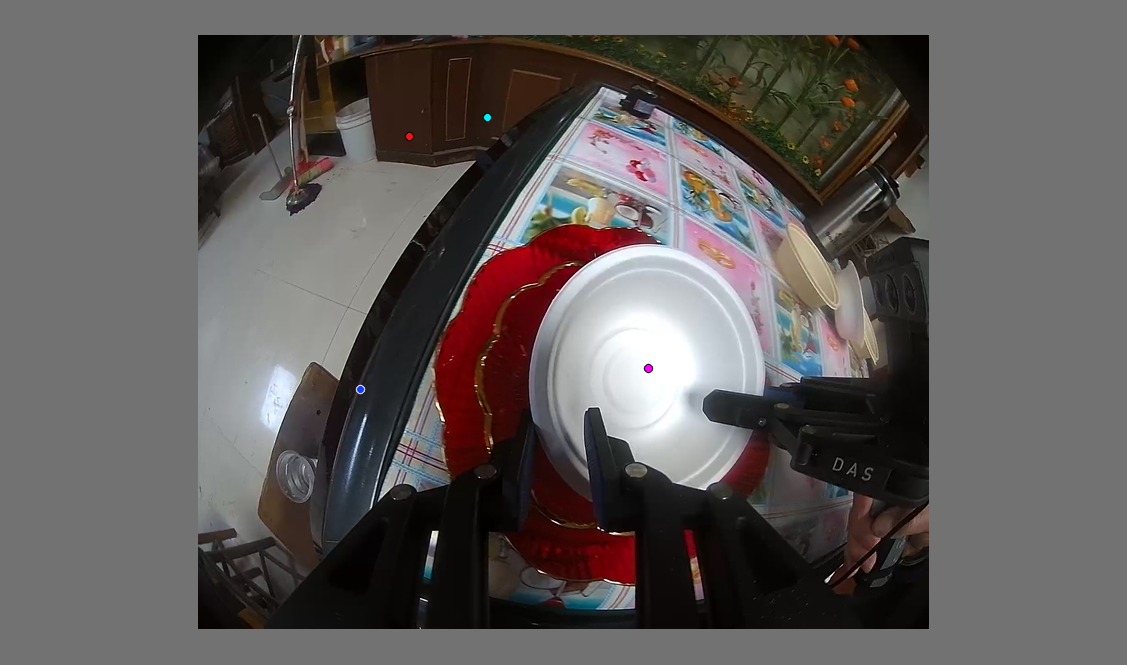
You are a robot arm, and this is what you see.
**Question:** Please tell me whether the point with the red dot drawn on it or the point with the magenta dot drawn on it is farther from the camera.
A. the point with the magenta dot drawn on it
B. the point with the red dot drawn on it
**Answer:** B

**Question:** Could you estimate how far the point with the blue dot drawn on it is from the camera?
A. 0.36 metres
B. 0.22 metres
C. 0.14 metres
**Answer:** C

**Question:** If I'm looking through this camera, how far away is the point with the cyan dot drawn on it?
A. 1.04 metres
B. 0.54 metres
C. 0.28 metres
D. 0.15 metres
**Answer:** A

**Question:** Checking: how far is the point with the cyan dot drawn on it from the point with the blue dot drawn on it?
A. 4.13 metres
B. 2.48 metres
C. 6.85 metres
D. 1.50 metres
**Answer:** D

